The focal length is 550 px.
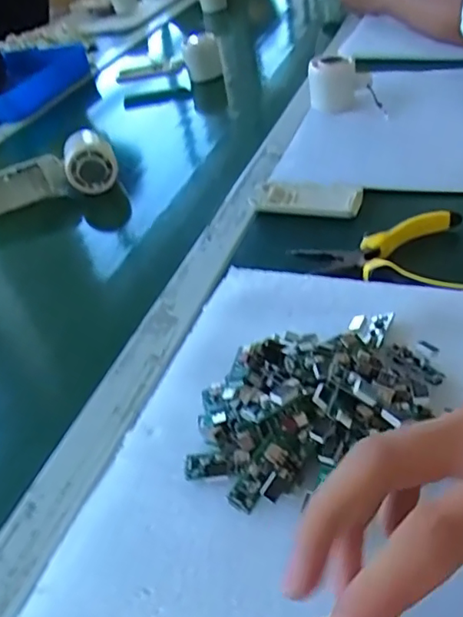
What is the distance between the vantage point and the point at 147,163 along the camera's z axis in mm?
1638

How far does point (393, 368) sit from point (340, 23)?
0.932m

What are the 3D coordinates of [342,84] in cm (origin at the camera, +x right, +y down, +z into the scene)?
(13.9, -28.1, 68.4)

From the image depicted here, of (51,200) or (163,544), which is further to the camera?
(51,200)

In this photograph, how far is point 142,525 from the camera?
0.922ft

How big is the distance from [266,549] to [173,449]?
81 mm

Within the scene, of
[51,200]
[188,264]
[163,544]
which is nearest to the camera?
[163,544]

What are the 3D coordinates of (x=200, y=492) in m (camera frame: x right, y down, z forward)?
(-0.016, 0.095, 0.288)

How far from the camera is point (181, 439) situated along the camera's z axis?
317 millimetres

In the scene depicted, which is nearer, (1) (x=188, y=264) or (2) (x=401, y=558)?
(2) (x=401, y=558)

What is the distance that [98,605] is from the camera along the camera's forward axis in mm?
254

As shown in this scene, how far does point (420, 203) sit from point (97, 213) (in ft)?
1.250

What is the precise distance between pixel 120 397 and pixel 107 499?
104mm

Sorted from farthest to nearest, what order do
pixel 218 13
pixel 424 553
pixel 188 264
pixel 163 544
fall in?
1. pixel 218 13
2. pixel 188 264
3. pixel 163 544
4. pixel 424 553

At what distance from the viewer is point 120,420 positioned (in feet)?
1.224

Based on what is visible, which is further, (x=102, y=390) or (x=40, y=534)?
(x=102, y=390)

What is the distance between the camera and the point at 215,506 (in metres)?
0.280

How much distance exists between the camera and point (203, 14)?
4.149ft

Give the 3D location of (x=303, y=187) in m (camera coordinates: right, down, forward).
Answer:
(0.073, -0.122, 0.549)

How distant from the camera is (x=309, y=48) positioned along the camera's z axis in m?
1.128

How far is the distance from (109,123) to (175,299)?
1.236 metres

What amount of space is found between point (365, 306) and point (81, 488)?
0.719ft

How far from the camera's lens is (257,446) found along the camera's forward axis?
0.935ft
